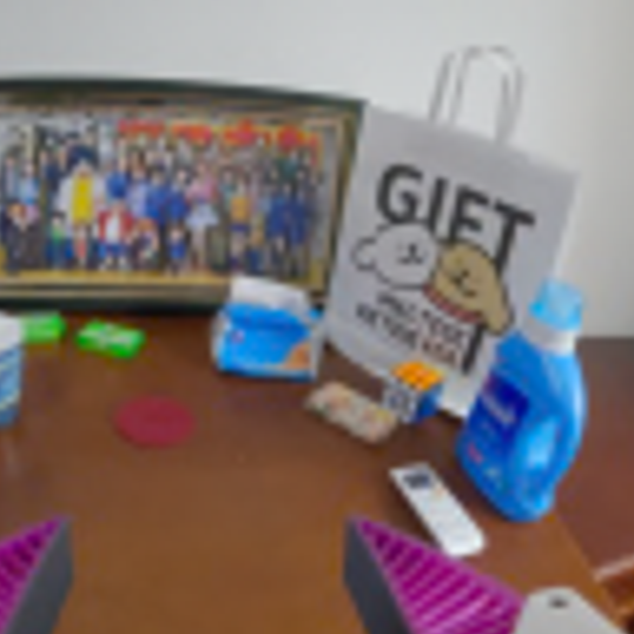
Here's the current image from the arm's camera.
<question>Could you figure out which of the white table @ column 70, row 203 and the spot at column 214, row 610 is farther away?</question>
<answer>No white table in this image.</answer>
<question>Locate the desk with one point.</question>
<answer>column 168, row 564</answer>
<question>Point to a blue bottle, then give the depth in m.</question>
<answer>column 525, row 406, 0.563 meters</answer>
